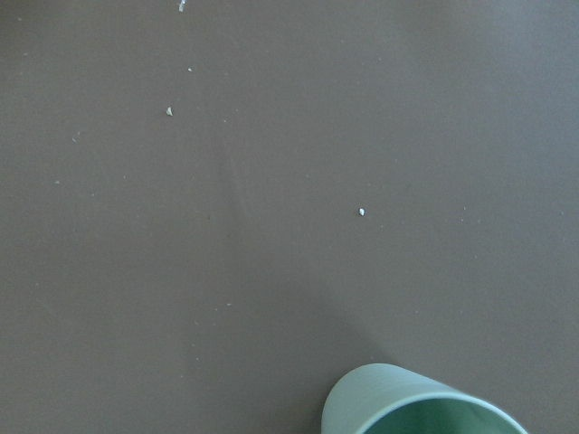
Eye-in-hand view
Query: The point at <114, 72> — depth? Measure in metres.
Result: Close to 0.221 m.
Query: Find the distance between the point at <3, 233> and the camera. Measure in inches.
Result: I'd estimate 8.3 in.
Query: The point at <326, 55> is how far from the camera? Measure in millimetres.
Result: The camera is 227 mm from the point at <326, 55>.
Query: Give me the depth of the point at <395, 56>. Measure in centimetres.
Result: Around 22.9 cm.
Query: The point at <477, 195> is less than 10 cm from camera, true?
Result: no
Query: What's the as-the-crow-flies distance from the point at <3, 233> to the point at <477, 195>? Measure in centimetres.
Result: Close to 24.6 cm.
